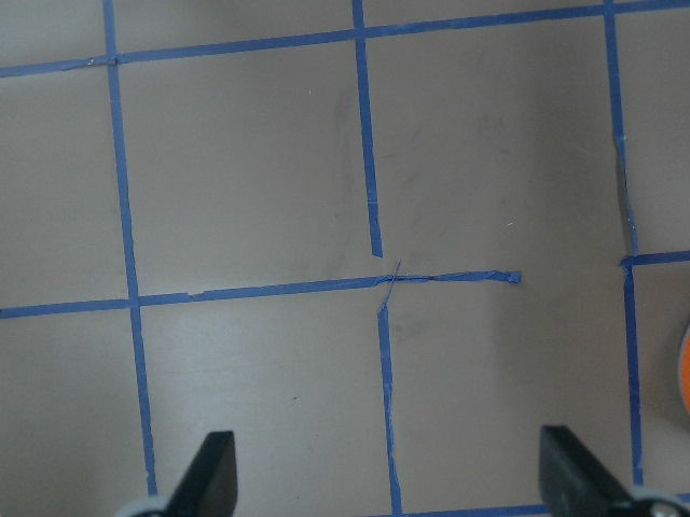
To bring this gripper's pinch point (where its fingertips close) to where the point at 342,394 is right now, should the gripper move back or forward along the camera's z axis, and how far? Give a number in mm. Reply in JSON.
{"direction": "forward", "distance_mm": 330}

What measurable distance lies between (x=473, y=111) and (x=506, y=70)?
4.9 cm

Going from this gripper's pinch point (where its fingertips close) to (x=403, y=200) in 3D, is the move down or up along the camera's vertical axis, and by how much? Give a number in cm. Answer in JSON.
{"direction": "up", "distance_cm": 11.6}

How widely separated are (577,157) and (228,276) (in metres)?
0.356

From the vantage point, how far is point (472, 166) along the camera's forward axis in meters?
0.482

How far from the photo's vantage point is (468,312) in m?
0.484

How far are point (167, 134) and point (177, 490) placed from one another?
0.440 meters

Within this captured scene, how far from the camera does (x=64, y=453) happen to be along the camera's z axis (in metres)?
0.502

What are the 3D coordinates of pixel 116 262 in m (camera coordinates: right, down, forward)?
(-0.228, 0.002, 0.497)

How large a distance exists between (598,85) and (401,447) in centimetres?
39.7

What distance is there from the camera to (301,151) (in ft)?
1.600

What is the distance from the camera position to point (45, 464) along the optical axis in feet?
1.651

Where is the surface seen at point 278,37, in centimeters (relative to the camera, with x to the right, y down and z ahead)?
(-6.6, -21.8, 48.6)

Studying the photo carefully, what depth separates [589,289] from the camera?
18.88 inches

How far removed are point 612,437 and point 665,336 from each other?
0.110m

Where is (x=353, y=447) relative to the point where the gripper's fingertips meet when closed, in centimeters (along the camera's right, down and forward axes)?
(-0.6, 12.6, 33.0)

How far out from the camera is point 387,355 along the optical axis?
1.601 feet

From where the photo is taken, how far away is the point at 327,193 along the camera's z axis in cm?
48.8

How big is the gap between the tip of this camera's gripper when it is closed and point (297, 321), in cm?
33.6

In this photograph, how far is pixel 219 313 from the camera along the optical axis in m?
0.494

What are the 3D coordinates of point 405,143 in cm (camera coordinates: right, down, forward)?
(5.7, -11.3, 48.4)

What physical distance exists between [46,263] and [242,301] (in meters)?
0.201
